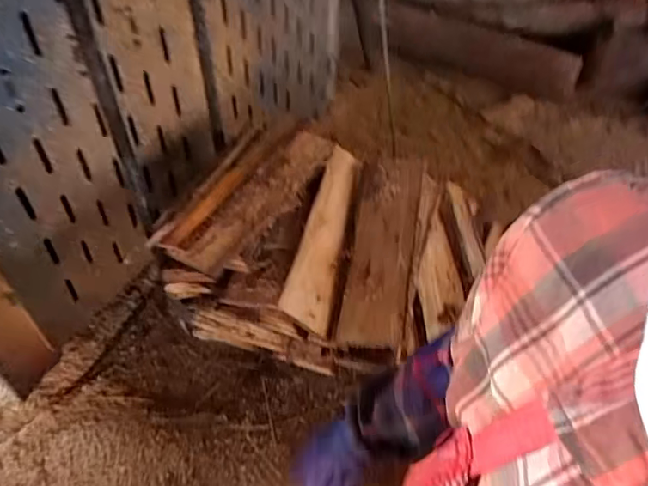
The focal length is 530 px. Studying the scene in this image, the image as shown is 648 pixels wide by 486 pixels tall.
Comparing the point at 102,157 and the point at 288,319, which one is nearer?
the point at 288,319

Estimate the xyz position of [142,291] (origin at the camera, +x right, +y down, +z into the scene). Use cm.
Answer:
(-60.1, 16.1, 176.8)

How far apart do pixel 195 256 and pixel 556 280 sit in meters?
1.017

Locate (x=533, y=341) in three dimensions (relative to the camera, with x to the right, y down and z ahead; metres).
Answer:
(0.099, 0.047, 0.253)

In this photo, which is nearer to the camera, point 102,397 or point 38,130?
point 38,130

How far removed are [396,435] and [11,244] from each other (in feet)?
3.517

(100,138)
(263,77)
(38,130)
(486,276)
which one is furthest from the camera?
(263,77)

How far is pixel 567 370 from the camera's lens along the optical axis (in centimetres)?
23.5

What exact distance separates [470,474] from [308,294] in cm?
93.7

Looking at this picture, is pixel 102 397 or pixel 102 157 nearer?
pixel 102 157

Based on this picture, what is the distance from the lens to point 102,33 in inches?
48.44

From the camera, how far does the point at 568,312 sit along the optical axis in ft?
0.791

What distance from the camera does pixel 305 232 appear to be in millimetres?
1293

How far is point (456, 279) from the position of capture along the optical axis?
4.573ft

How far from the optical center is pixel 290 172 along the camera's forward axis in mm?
1351

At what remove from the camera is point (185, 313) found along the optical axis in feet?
4.972

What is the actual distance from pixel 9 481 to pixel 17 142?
885 mm

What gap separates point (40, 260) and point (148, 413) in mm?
512

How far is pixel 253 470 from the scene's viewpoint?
1419 mm

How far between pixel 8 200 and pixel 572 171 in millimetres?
2186

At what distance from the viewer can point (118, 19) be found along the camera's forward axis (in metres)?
1.221

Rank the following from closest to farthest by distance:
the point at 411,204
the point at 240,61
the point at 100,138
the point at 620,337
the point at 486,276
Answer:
the point at 620,337 < the point at 486,276 < the point at 100,138 < the point at 411,204 < the point at 240,61

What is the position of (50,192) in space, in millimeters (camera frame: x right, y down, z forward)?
(-653, -120, 1276)
